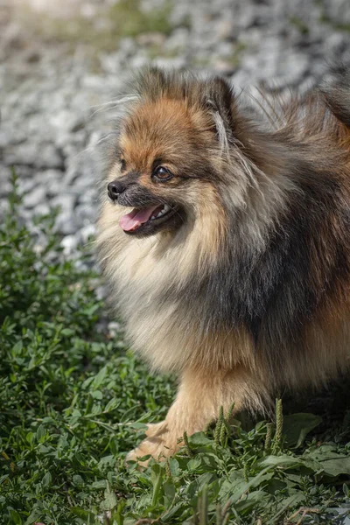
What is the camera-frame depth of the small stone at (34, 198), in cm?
508.6
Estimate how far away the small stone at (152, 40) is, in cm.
720.3
